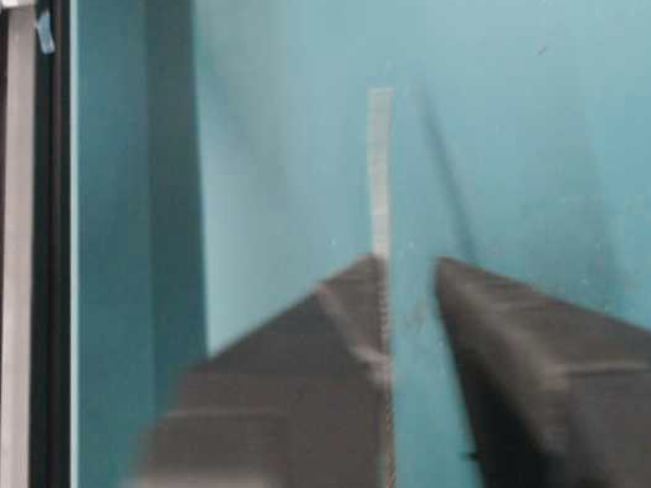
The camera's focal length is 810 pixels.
Input: How far is point (104, 10) located from point (257, 210), in millimetres?
Output: 75
Input: Point (6, 97) closer than 90 millimetres to the lens? Answer yes or no.
Output: no
Input: How far does the camera sit from point (210, 246), in millimetres?
Output: 209
Input: please estimate depth for point (421, 40)
(in millimetres)
Output: 216
